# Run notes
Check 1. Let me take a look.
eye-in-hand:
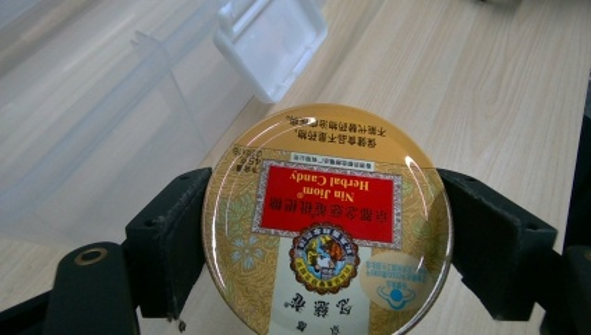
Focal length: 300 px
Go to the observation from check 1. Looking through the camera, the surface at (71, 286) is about 5.4 centimeters away.
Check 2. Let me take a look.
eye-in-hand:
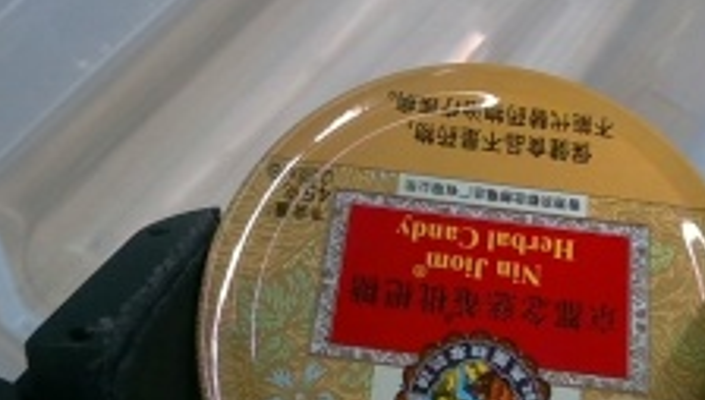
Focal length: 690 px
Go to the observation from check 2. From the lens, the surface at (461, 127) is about 8.3 centimeters away.
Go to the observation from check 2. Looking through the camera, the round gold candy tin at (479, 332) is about 7.5 centimeters away.
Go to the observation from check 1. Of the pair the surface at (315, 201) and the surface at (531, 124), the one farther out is the surface at (531, 124).
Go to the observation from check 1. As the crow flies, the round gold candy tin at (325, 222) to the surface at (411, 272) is 2.4 centimeters.
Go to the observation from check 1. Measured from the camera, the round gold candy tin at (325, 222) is 7.6 centimeters away.
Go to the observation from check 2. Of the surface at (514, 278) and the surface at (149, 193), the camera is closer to the surface at (514, 278).
